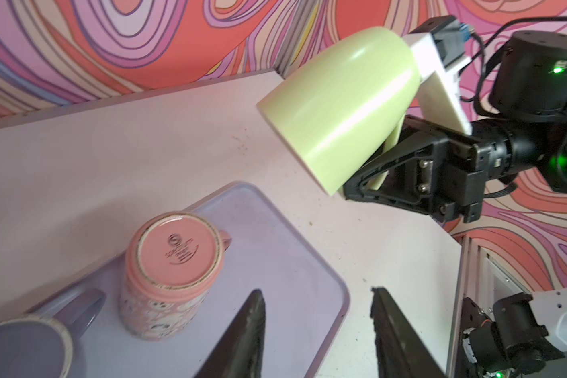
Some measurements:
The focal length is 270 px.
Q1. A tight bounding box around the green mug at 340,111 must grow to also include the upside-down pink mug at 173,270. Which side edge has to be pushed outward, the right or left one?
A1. Left

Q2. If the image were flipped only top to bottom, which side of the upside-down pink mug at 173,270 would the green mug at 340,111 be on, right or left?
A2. Right

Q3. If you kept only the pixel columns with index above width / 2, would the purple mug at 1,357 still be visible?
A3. No

